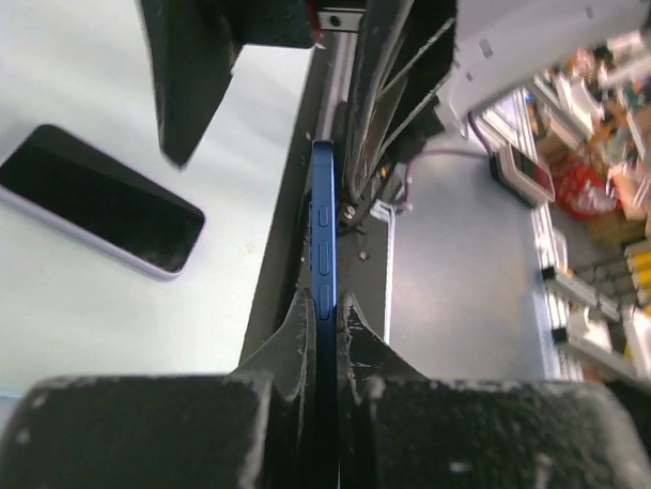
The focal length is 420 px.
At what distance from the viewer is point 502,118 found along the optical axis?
3.151 feet

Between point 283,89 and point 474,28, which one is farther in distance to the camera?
point 283,89

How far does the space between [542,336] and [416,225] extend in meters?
0.31

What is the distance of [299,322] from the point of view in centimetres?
11.0

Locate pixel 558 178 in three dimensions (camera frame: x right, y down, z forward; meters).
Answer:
(1.764, -0.501, 3.115)

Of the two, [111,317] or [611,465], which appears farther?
[111,317]

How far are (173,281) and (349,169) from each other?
0.25 meters

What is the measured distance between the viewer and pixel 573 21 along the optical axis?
1.186 ft

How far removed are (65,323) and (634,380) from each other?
36.36 inches

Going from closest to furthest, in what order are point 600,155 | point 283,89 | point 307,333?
point 307,333 < point 283,89 < point 600,155

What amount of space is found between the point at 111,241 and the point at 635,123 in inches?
182.76

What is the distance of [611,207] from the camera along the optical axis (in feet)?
10.30

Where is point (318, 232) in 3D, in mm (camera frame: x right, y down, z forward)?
(-2, -4, 139)

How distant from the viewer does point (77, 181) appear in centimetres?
32.6

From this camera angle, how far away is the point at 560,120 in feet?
4.13

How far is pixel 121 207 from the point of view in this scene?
340 millimetres

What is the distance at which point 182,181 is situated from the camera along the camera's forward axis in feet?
1.30

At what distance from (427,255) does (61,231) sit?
1.413ft

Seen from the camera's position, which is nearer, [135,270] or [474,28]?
[135,270]

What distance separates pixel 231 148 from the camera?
1.469 feet

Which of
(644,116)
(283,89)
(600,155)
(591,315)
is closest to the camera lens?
(283,89)

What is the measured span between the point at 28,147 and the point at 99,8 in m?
0.19

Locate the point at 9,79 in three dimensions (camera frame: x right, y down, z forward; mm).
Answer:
(-253, -132, 338)
